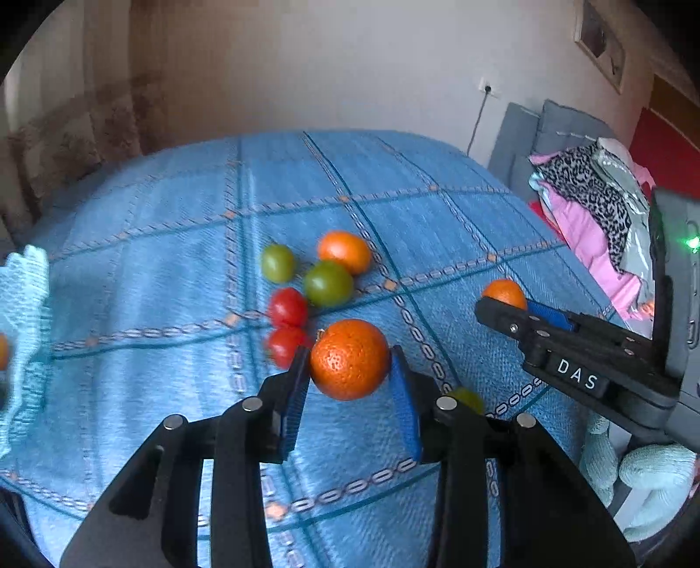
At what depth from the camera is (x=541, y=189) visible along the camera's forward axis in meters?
1.10

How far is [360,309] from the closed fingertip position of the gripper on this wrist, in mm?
69

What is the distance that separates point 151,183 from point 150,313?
226 millimetres

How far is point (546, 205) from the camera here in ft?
3.65

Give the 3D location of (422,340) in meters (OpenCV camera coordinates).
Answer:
(0.053, 0.038, 0.185)

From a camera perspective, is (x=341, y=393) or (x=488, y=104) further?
(x=488, y=104)

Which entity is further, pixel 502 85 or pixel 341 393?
pixel 502 85

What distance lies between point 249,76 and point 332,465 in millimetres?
1142

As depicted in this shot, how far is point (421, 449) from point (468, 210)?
0.31 m

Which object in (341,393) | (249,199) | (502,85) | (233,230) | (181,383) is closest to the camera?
(341,393)

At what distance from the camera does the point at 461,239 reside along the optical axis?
0.878 feet

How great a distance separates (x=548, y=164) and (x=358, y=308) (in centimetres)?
154.8

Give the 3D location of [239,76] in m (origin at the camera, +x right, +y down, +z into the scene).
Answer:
(-0.407, -0.792, 0.724)

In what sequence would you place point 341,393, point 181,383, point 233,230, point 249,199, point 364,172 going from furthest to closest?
point 364,172
point 249,199
point 233,230
point 181,383
point 341,393

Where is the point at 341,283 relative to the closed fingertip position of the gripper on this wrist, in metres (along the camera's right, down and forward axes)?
(-0.004, -0.037, 0.051)

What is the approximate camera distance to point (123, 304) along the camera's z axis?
16.0 cm

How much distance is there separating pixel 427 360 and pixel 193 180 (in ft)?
1.09

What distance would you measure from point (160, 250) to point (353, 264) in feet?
0.58

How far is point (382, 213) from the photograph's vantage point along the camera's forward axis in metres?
0.28

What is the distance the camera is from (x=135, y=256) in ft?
0.64

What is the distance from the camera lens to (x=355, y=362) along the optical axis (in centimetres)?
10.6

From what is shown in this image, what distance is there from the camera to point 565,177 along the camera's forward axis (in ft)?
3.27

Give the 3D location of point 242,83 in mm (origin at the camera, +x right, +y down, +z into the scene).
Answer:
(-402, -771, 748)

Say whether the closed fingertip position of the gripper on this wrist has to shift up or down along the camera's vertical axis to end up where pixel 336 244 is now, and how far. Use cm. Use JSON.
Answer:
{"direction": "up", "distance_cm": 6.6}

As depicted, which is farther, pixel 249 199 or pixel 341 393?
pixel 249 199

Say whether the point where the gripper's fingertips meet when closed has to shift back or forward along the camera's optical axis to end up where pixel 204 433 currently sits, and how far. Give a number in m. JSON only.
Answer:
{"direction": "back", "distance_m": 0.064}

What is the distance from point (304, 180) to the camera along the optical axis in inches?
12.18
